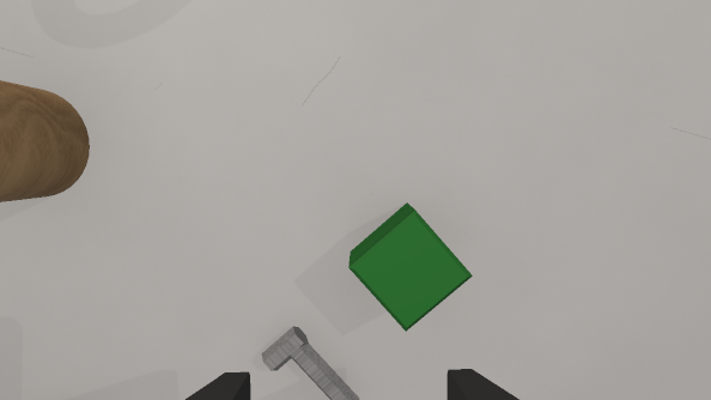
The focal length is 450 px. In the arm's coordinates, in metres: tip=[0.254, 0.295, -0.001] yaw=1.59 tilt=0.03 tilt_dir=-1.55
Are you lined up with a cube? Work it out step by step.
Cube: pixel (407, 267)
Spot straight below the gripper: (352, 333)
Error right in the picture: about 0.018 m
Error up in the picture: about 0.031 m
Picture right, in the arm's axes = (cos(yaw), sin(yaw)) = (cos(1.59), sin(1.59)) = (-0.019, 1.000)
Picture up, in the arm's axes = (-sin(yaw), cos(yaw)) = (-1.000, -0.019)
Move = error right * picture right + error up * picture up = 0.018 * (-0.019, 1.000) + 0.031 * (-1.000, -0.019) = (-0.031, 0.017) m
New position = tip + move = (0.254, 0.295) + (-0.031, 0.017) = (0.223, 0.312) m
Distance to move = sqrt((-0.031)^2 + 0.017^2) = 0.035 m
Lined up (within 0.02 m)? 0.035 >= 0.02, so no
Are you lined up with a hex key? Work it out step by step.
Hex key: pixel (311, 365)
Spot straight below the gripper: (352, 333)
Error right in the picture: about -0.014 m
Error up in the picture: about -0.010 m
Picture right, in the arm's axes = (cos(yaw), sin(yaw)) = (cos(1.59), sin(1.59)) = (-0.019, 1.000)
Picture up, in the arm's axes = (-sin(yaw), cos(yaw)) = (-1.000, -0.019)
Move = error right * picture right + error up * picture up = -0.014 * (-0.019, 1.000) + (-0.010) * (-1.000, -0.019) = (0.010, -0.014) m
New position = tip + move = (0.254, 0.295) + (0.010, -0.014) = (0.264, 0.281) m
Distance to move = sqrt(0.010^2 + (-0.014)^2) = 0.017 m
Lined up (within 0.02 m)? 0.017 < 0.02, so yes
